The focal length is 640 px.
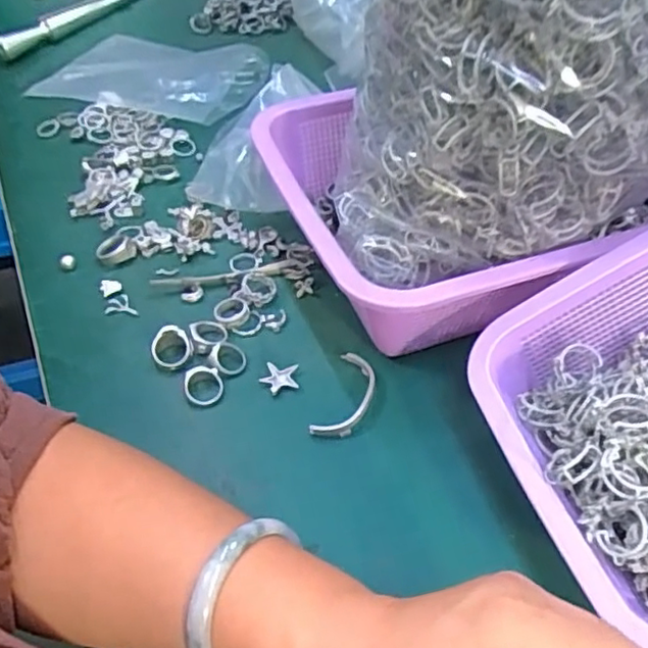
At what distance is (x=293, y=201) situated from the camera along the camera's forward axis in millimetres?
404

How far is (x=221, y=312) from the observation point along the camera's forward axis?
0.436 m

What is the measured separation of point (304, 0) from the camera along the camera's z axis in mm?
687

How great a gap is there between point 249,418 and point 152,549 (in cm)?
14.0

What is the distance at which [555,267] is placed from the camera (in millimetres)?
355

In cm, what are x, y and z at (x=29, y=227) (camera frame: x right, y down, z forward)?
(-22.4, -7.0, 51.0)

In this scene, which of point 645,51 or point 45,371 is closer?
point 645,51

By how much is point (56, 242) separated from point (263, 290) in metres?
0.165

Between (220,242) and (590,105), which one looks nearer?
(590,105)

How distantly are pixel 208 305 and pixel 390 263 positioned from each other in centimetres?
13.1

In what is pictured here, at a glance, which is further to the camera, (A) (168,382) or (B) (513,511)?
(A) (168,382)

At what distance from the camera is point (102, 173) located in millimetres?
534

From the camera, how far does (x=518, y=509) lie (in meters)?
0.343

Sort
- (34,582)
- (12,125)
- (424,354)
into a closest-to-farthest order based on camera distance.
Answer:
1. (34,582)
2. (424,354)
3. (12,125)

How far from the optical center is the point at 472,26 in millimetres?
298

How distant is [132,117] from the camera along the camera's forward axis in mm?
600

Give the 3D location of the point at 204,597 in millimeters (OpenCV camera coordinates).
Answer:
(-45, 104, 234)

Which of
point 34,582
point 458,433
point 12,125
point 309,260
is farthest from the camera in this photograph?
point 12,125

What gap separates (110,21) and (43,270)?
1.305ft

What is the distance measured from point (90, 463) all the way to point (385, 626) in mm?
149

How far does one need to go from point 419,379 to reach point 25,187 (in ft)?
1.197

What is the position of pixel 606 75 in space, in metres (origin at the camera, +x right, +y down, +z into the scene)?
(0.126, -0.108, 0.295)

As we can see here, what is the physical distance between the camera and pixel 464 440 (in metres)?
0.373
